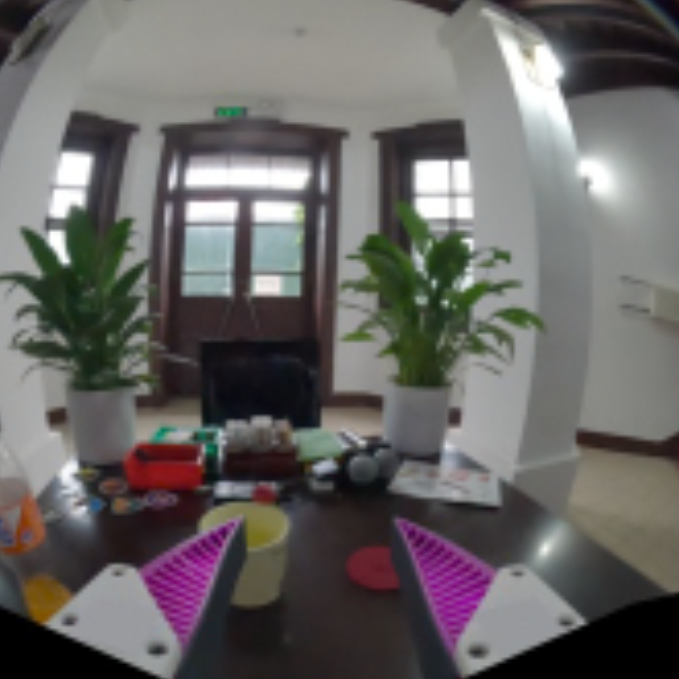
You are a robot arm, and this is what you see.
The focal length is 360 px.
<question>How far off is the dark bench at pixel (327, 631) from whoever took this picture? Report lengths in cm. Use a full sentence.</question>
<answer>Measured from the camera, the dark bench at pixel (327, 631) is 27.2 cm away.</answer>
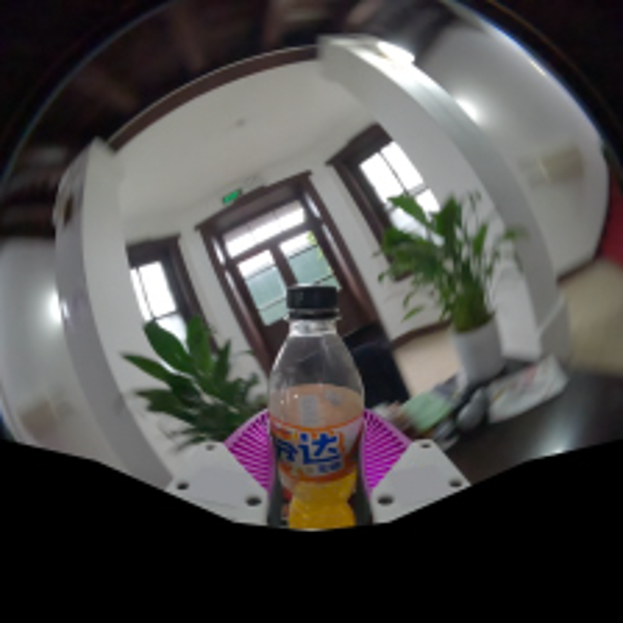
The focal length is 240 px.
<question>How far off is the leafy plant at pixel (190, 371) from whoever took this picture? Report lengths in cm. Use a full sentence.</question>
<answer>Measured from the camera, the leafy plant at pixel (190, 371) is 53.6 cm away.</answer>
